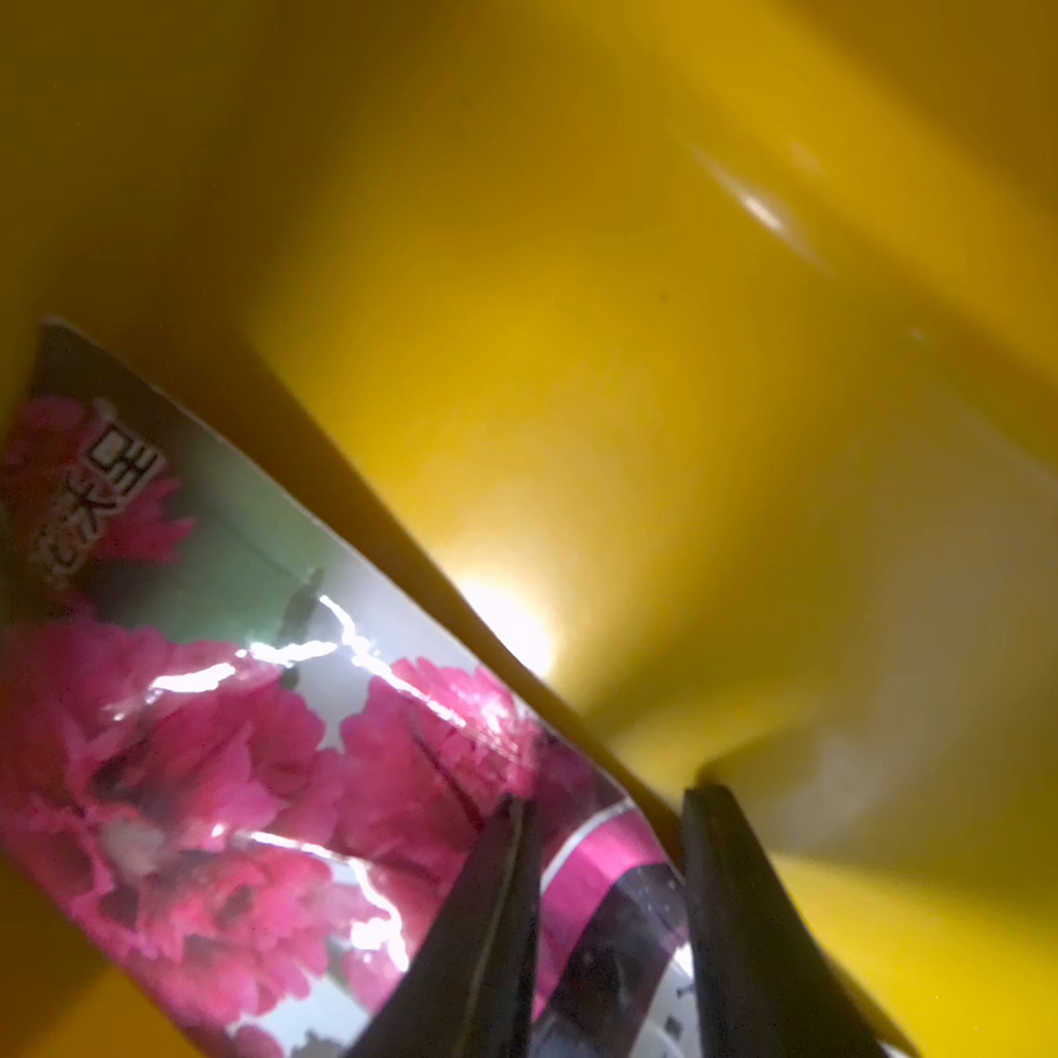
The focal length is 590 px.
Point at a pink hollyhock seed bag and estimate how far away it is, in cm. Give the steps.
Pixel: (208, 725)
Edge pixels: (124, 968), (434, 623)
Size in the image = √((434 - 124)² + (968 - 623)²) = 464 px
Actual size ≈ 7.6 cm
Distance from the camera = focal length × actual size / size in the image = 590 × 7.6 / 464 = 9.7 cm
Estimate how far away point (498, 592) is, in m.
0.094
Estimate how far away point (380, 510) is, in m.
0.095
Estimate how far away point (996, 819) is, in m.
0.086
